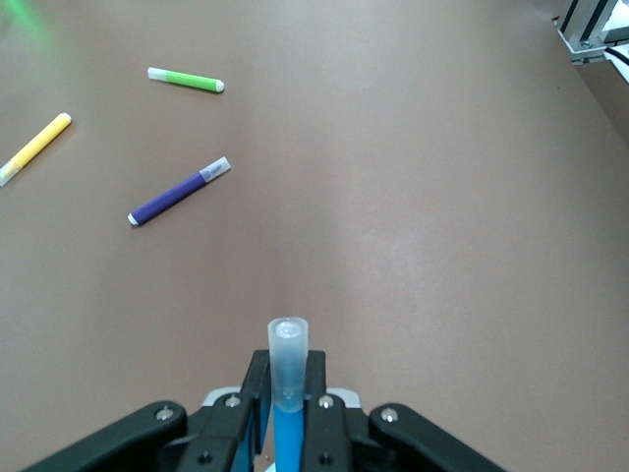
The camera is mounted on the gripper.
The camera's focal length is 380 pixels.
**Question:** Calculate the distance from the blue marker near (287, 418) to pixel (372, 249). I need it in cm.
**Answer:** Roughly 25.1 cm.

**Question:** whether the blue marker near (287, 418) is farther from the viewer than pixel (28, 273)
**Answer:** No.

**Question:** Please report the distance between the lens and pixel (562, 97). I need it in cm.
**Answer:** Roughly 43.9 cm.

